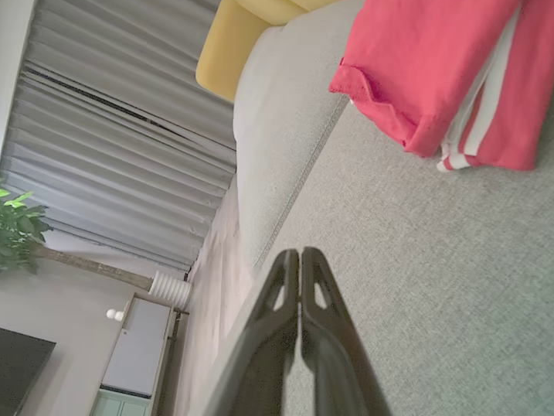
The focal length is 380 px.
The surface at (27, 285) to the surface at (526, 82), how far? A rough figure will do.
=> 3.84 meters.
So how far away from us is the surface at (428, 329) in this picture? A rough figure will do.
=> 0.17 meters.
Give me the difference in range between the surface at (379, 32) and the surface at (526, 82), the first being farther. A rough figure will do.
=> 0.08 meters.
